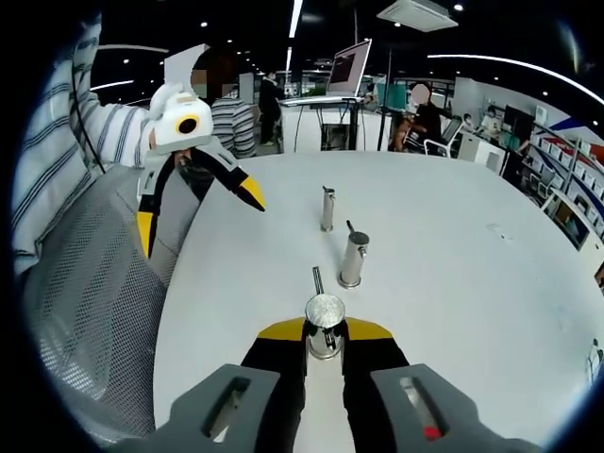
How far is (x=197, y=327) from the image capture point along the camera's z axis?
165 mm

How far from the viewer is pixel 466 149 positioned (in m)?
2.436

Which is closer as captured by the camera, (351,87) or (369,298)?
(369,298)

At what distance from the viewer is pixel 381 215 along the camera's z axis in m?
0.327

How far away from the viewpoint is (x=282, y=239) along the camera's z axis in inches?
10.90

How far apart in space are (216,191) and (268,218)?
0.582 feet

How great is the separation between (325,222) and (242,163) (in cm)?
37.6

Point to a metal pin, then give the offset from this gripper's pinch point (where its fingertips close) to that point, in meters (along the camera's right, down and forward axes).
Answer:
(324, 325), offset (0.001, -0.013, -0.030)

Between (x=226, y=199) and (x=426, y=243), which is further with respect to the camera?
(x=226, y=199)

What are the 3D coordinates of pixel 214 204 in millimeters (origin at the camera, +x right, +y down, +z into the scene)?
(-195, -52, 352)

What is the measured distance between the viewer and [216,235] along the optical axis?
281 millimetres

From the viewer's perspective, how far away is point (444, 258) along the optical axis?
247 millimetres

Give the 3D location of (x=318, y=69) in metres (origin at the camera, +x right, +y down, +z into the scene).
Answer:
(0.085, -4.016, 3.774)

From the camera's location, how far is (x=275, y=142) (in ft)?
11.934

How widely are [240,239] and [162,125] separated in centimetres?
19.0

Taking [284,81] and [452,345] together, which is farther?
[284,81]

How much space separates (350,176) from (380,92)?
1710mm

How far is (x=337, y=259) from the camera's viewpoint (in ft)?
0.819
